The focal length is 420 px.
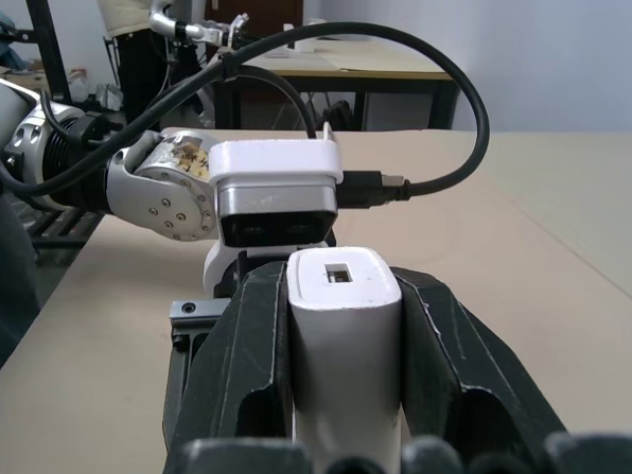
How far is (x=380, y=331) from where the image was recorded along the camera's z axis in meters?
0.076

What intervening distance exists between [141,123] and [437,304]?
0.128 meters

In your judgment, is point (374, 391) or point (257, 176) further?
point (257, 176)

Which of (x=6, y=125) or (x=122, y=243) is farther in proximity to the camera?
(x=122, y=243)

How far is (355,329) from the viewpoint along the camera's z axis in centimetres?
7.5

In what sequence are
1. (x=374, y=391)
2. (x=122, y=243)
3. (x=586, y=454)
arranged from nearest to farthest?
1. (x=586, y=454)
2. (x=374, y=391)
3. (x=122, y=243)

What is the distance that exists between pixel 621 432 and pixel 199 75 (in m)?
0.249

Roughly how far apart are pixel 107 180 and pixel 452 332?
0.224 metres

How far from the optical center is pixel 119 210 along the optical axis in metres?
0.249

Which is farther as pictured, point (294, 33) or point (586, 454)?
point (294, 33)

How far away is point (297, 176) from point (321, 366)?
0.079 metres

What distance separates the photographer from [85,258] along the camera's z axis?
1.018ft

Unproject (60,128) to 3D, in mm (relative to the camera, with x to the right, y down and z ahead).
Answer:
(-145, -61, 232)

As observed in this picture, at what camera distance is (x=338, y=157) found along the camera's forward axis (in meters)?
0.147

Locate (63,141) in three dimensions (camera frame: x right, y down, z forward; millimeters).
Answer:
(-144, -54, 232)

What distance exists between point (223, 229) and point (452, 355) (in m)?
0.108

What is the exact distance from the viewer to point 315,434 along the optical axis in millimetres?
85

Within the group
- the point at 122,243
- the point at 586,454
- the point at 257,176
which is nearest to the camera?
the point at 586,454

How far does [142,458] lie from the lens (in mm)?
176

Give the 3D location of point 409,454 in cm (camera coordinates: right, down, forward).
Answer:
(1.1, 2.7, 5.2)

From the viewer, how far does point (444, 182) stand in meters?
0.175

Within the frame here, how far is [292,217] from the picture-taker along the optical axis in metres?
0.148

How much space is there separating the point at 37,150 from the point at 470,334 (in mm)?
251
